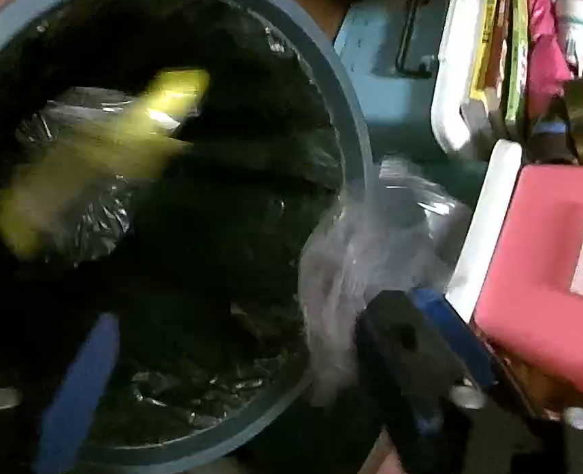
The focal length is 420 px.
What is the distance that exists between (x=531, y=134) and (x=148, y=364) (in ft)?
1.64

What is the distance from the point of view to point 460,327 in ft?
0.61

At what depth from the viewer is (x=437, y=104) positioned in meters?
0.49

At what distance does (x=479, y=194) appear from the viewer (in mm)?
474

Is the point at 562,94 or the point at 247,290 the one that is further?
the point at 562,94

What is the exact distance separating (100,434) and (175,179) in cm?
23.2

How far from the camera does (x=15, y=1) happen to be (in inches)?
4.11

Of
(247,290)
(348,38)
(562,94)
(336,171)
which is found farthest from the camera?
(348,38)

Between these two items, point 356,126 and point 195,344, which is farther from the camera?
point 195,344

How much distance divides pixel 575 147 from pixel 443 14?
0.26 meters

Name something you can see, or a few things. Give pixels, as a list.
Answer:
- yellow-and-clear wrapper (102, 153)

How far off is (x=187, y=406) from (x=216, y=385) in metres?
0.03

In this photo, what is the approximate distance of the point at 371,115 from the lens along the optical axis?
590 mm

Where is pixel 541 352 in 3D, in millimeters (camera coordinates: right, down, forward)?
(268, 124, 376)

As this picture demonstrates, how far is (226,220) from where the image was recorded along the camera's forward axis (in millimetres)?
350

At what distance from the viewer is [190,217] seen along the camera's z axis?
1.192ft

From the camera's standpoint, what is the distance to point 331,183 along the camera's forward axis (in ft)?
0.96

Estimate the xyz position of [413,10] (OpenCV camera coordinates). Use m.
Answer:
(0.200, -0.342, 0.562)
